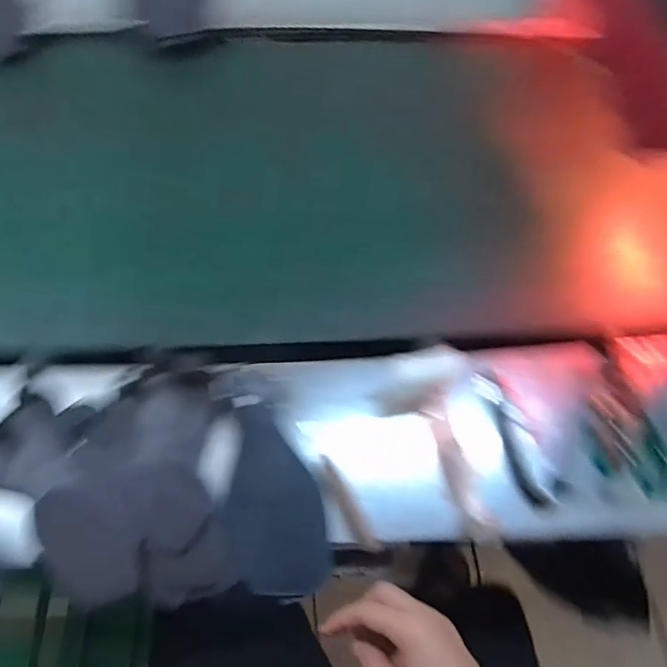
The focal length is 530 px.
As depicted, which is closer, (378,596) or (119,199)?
(378,596)

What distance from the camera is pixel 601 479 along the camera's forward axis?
54.9 centimetres

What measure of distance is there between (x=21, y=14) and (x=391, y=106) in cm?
62.6

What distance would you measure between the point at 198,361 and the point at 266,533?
187 millimetres

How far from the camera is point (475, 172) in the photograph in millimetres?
769

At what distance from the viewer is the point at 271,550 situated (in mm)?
477

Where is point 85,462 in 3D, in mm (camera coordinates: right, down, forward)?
(-243, 126, 483)

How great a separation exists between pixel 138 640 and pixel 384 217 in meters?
0.664

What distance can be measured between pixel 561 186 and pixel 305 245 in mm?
337

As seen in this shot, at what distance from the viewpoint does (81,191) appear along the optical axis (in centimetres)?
100.3

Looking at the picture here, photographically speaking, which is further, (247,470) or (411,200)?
(411,200)

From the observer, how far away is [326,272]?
2.680 ft

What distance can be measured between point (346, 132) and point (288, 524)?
1.809 ft

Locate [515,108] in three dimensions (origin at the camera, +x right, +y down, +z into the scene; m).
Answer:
(0.220, -0.274, 0.742)

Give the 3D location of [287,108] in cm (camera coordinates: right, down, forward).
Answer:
(-7.0, -30.4, 78.0)

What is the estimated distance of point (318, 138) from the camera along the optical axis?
0.791 meters

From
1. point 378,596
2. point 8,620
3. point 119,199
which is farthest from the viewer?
point 119,199

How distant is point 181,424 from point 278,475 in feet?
0.362

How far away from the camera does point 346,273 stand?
0.816 meters

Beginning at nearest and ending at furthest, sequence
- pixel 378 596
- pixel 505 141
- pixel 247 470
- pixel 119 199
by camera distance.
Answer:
pixel 378 596
pixel 247 470
pixel 505 141
pixel 119 199

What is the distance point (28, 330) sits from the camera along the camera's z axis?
98.8 cm

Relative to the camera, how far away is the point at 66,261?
1.008m

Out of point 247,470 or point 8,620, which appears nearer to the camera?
point 247,470
